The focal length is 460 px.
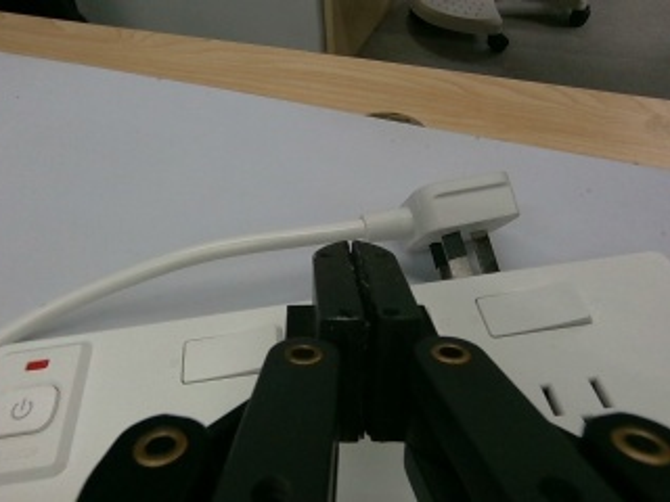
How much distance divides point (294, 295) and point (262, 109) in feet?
0.430

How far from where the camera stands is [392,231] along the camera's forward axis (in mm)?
161

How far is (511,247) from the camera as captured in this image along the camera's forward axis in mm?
183

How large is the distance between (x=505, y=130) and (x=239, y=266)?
178mm

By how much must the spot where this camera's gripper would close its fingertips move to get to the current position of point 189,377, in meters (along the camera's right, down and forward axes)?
(-0.043, 0.029, 0.012)

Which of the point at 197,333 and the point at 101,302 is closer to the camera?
the point at 197,333

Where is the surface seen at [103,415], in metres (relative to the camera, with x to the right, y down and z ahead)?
(-0.062, 0.044, 0.119)

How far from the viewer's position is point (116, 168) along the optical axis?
23.0 centimetres

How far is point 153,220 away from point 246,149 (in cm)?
6.2

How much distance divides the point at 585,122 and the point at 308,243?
0.203 metres

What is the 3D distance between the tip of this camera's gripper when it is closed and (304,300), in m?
0.064

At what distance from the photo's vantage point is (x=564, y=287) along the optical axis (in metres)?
0.138

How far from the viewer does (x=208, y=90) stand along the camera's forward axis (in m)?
0.275

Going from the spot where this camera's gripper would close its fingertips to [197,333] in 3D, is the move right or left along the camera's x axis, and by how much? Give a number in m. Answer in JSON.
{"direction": "left", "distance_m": 0.044}

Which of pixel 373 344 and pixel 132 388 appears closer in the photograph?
pixel 373 344

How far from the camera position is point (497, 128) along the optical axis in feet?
0.887

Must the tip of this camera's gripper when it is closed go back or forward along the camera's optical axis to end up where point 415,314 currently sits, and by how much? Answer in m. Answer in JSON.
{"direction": "back", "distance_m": 0.036}

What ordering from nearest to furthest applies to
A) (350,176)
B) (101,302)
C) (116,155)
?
(101,302)
(350,176)
(116,155)

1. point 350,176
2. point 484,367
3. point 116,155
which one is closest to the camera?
point 484,367

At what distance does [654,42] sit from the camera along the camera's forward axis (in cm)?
153.3

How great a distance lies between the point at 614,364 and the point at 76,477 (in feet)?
0.462

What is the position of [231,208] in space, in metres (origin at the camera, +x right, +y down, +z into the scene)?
(-0.048, -0.020, 0.206)

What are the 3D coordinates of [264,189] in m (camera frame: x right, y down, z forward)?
(-0.033, -0.029, 0.214)

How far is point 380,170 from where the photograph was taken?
0.219 meters

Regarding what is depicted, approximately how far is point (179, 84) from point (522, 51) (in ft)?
5.127

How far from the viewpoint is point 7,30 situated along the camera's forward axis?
0.413m

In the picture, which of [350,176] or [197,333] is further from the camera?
[350,176]
